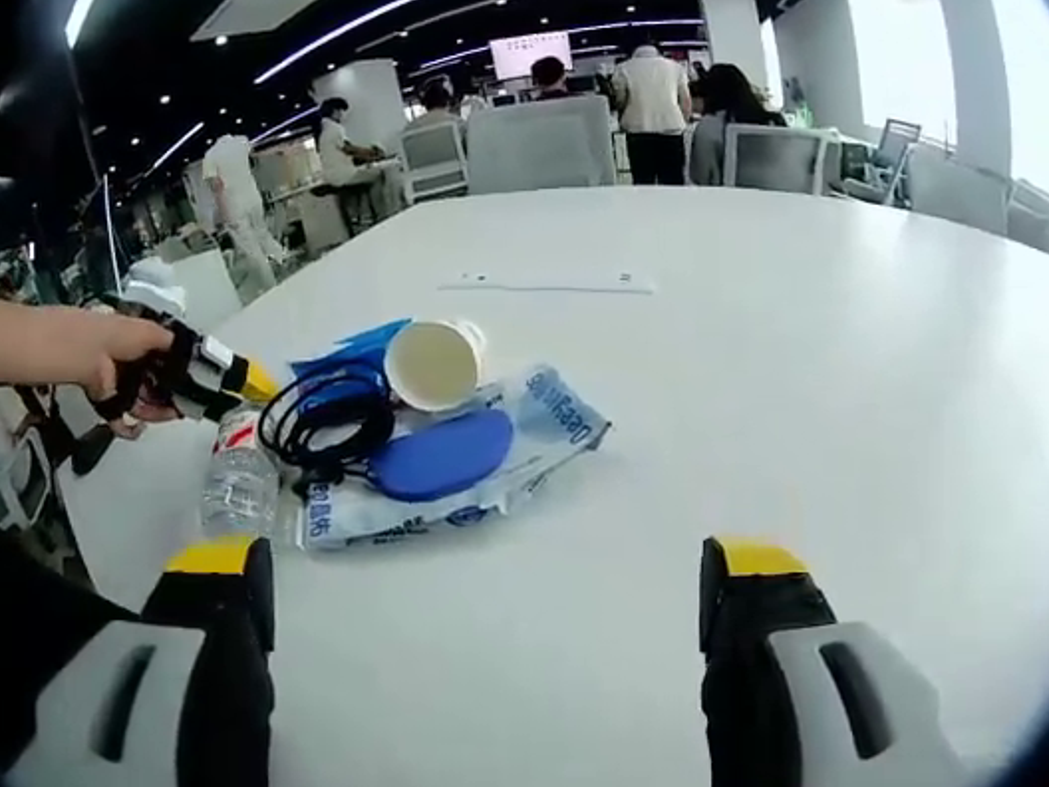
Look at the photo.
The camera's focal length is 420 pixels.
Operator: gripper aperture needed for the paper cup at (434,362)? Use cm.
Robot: about 7.8 cm
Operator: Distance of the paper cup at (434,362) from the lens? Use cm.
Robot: about 33.3 cm
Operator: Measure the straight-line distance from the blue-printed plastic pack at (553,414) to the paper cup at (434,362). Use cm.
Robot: about 10.2 cm
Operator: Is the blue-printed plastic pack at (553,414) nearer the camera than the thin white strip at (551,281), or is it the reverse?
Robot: the blue-printed plastic pack
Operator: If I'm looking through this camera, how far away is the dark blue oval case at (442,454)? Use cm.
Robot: about 30.7 cm
